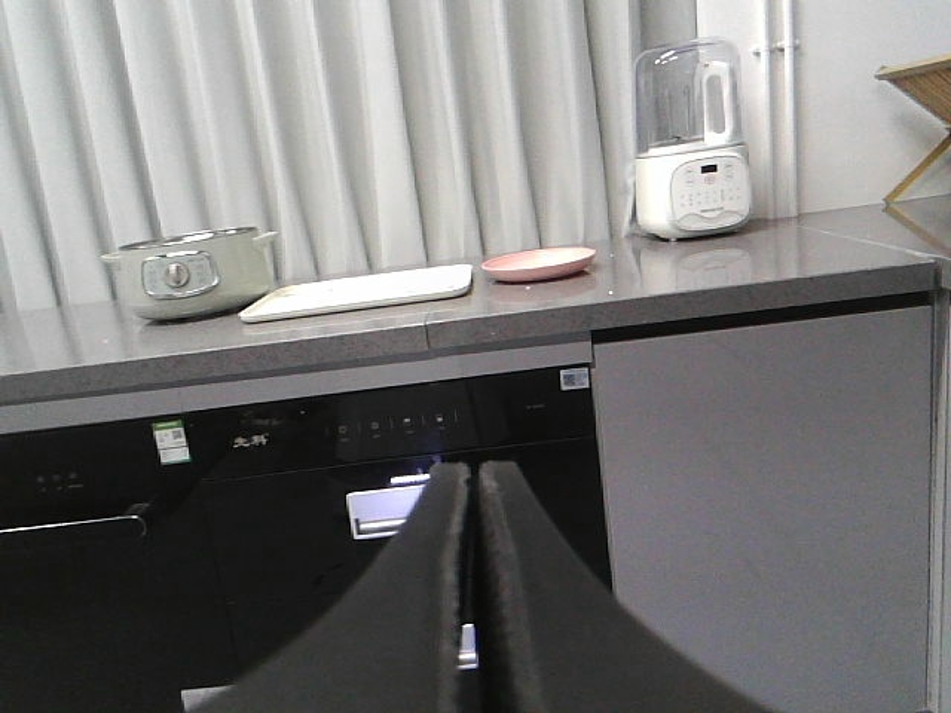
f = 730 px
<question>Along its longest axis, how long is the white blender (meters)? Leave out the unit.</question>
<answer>0.36</answer>
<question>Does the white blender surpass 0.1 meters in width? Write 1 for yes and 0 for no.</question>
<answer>1</answer>
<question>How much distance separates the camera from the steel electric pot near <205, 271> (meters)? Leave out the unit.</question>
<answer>1.25</answer>
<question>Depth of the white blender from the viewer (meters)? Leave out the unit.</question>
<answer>1.38</answer>
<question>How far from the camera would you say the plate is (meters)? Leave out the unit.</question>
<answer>1.20</answer>
